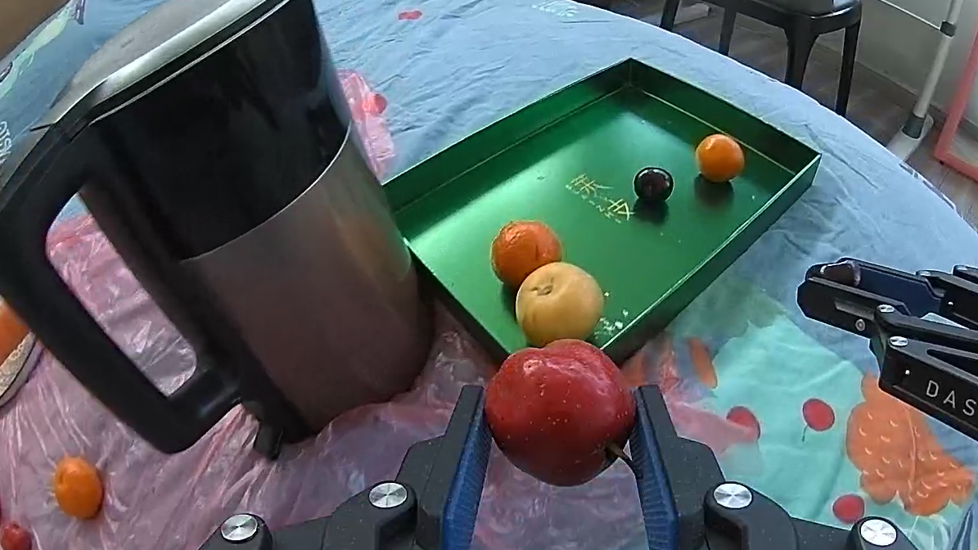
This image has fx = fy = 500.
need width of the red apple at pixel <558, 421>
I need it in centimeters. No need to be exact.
approx. 3 cm
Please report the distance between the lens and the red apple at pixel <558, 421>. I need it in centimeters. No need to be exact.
approx. 10 cm
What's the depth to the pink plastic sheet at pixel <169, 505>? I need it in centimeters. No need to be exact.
approx. 23 cm
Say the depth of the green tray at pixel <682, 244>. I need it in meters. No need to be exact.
approx. 0.35 m
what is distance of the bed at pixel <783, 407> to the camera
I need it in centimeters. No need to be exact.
approx. 27 cm
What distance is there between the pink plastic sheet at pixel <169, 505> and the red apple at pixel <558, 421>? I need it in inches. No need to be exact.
approx. 12 in
